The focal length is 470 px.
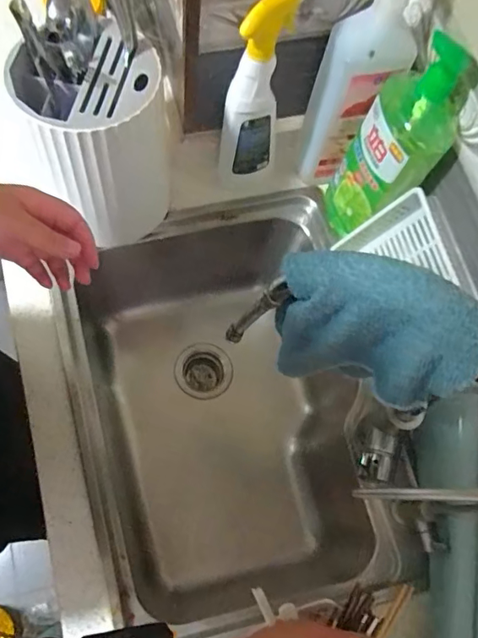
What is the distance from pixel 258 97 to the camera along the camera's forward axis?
63.5 centimetres

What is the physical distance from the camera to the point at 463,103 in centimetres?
60.2

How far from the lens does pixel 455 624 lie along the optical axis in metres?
0.536

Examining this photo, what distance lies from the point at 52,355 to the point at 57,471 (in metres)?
0.163

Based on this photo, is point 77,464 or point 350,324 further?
point 77,464

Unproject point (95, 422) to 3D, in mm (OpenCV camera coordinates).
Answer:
(-199, 145, 618)

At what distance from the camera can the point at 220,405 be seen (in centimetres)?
98.8

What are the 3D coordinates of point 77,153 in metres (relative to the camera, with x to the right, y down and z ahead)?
(-0.185, -0.179, 0.554)

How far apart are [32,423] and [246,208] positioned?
0.452 metres

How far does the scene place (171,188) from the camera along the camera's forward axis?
2.471ft

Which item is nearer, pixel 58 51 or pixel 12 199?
pixel 12 199

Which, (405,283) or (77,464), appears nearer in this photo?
(405,283)

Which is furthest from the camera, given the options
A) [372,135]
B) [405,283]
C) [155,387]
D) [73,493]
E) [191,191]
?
[155,387]

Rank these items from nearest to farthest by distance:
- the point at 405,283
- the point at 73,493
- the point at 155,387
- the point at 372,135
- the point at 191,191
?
1. the point at 405,283
2. the point at 73,493
3. the point at 372,135
4. the point at 191,191
5. the point at 155,387

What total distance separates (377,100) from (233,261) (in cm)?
32.3

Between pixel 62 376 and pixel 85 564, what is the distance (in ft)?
0.829

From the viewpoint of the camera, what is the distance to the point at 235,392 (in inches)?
38.93

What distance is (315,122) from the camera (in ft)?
2.294

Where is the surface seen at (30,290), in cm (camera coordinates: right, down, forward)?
(-29.4, -3.6, 65.2)

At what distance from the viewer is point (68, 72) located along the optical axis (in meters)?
0.575

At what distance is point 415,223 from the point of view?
680mm

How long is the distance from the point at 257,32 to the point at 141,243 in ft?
0.985

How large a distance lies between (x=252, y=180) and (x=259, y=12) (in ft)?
0.750
